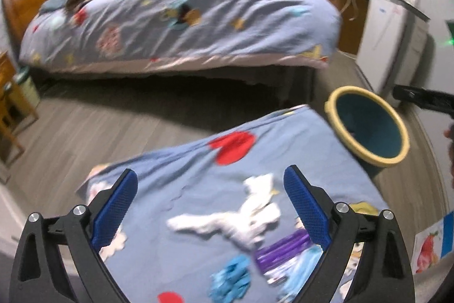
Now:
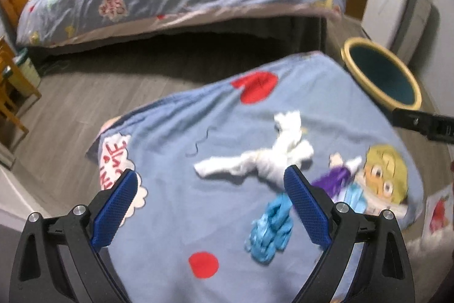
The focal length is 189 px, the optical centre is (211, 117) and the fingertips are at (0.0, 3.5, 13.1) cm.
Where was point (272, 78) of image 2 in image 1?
[249, 138]
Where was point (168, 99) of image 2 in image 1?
[149, 155]
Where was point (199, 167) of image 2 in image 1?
[172, 222]
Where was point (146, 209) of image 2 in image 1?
[124, 252]
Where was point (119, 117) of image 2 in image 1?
[106, 166]
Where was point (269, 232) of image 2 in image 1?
[226, 284]
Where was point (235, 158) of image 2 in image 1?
[204, 217]
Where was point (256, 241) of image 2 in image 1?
[214, 290]
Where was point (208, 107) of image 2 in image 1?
[184, 167]
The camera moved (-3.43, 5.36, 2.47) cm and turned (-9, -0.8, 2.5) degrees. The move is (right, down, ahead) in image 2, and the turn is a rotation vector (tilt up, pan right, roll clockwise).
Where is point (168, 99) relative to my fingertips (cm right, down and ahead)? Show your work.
In image 1: (149, 155)
Lens distortion: too large to triangulate
Depth by eye ≈ 32.0 cm
Right of the camera ≈ -7.5 cm
Down from the camera ≈ -3.2 cm
From the fingertips = (right, down, depth) - fingertips = (-7.5, -3.2, 32.0) - (0.0, 3.5, 13.1) = (-7.5, -6.7, 18.9) cm
Between the fingers? no
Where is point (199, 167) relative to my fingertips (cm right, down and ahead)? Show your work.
In image 1: (172, 222)
Lens distortion: too large to triangulate
Depth by eye ≈ 24.8 cm
Right of the camera = (x - centre x) · depth / focal length = (199 - 211) · 24.8 / 189 = -1.6 cm
Down from the camera = (y - centre y) · depth / focal length = (167 - 117) · 24.8 / 189 = 6.6 cm
From the fingertips = (right, down, depth) - fingertips = (-1.6, 6.6, 24.8) - (0.0, 3.5, 13.1) = (-1.6, 3.1, 11.7) cm
Between the fingers? no
